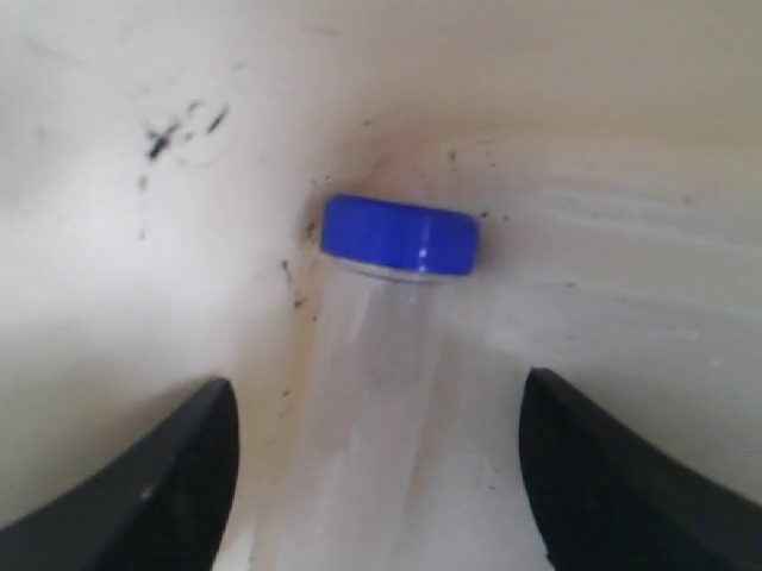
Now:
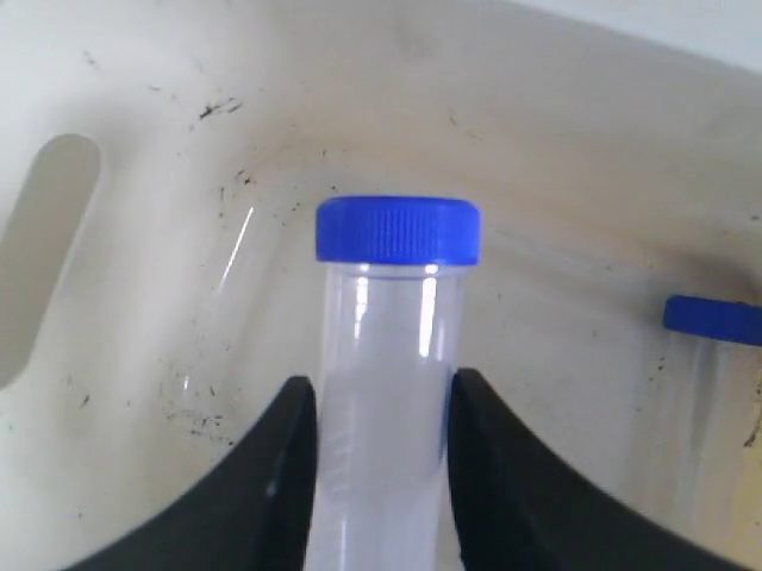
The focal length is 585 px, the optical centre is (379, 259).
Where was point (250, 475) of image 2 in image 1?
on the gripper
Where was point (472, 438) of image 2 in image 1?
on the gripper
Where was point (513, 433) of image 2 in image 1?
on the gripper
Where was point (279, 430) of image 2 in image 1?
on the gripper
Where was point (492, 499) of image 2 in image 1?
on the gripper
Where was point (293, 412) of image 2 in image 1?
on the gripper
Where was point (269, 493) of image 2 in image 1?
on the gripper
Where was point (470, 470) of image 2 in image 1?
on the gripper
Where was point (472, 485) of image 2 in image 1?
on the gripper
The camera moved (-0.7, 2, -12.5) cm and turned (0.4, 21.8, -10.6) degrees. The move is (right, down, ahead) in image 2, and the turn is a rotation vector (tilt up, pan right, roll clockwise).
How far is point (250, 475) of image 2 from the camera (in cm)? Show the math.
Match in image 1: it moves with the camera, so can't triangulate
Estimated depth ~ 8.0 cm
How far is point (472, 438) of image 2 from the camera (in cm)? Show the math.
Match in image 1: it moves with the camera, so can't triangulate
Estimated depth ~ 9.5 cm
